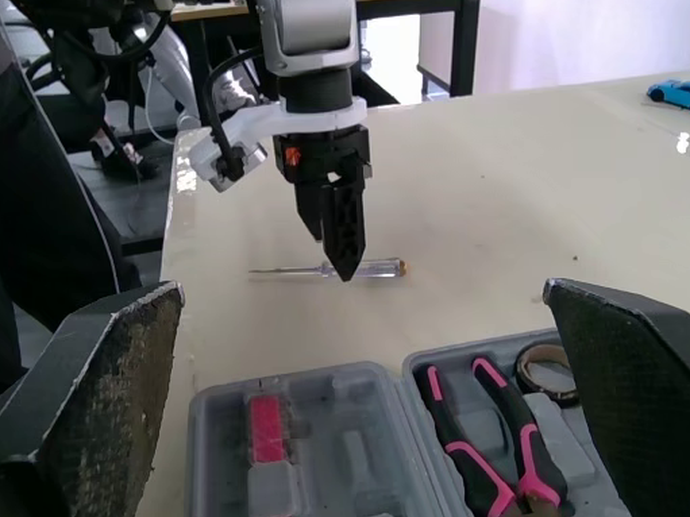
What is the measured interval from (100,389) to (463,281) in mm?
378

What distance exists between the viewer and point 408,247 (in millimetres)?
462

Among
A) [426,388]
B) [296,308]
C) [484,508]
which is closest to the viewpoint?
[484,508]

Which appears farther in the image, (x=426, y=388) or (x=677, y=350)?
(x=426, y=388)

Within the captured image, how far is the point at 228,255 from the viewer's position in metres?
0.466

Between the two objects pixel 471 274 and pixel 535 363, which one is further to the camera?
pixel 471 274

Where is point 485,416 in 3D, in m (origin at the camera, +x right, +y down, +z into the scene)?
(0.078, 0.088, 0.299)

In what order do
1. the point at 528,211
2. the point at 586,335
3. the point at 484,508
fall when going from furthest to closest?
the point at 528,211
the point at 484,508
the point at 586,335

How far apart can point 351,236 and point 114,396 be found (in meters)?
0.304

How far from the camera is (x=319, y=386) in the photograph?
1.043ft

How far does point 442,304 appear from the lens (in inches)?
15.68

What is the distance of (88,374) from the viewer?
62 millimetres

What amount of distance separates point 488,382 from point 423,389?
0.037m

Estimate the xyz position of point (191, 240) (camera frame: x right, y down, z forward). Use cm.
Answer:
(-14.6, -1.7, 49.4)

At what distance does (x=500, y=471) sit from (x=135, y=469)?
23.8 centimetres

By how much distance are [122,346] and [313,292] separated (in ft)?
1.128

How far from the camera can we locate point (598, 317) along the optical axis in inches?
3.40

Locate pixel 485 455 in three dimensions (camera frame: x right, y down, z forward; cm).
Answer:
(7.3, 10.3, 27.8)

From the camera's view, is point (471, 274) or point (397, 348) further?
point (471, 274)

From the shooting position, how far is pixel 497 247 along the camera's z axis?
0.459m

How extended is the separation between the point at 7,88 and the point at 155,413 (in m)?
0.739

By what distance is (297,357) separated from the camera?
1.170 feet

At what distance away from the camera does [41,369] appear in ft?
0.204
